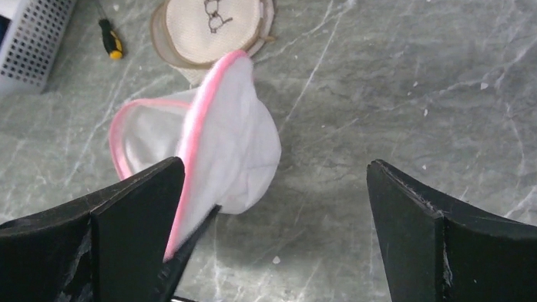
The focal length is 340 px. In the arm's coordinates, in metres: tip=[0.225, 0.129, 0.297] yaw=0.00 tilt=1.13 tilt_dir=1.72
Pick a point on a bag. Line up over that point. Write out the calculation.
Bag: at (206, 125)
Where the gripper would land: (352, 190)
Gap right in the image ≈ -0.041 m
Gap up in the image ≈ 0.024 m
Image right, in the arm's axes = (cos(yaw), sin(yaw)) = (cos(0.00), sin(0.00)) = (1.000, 0.000)
Image up, in the arm's axes = (-sin(yaw), cos(yaw)) = (0.000, 1.000)
Move = gap right · image right + gap up · image up = -0.041 · (1.000, 0.000) + 0.024 · (0.000, 1.000) = (-0.041, 0.024) m
Target = tip + move = (0.225, 0.129) + (-0.041, 0.024) = (0.184, 0.153) m
Length of the move = √((-0.041)² + 0.024²) = 0.048 m
Already lined up (within 0.02 m)? 0.048 ≥ 0.02, so no
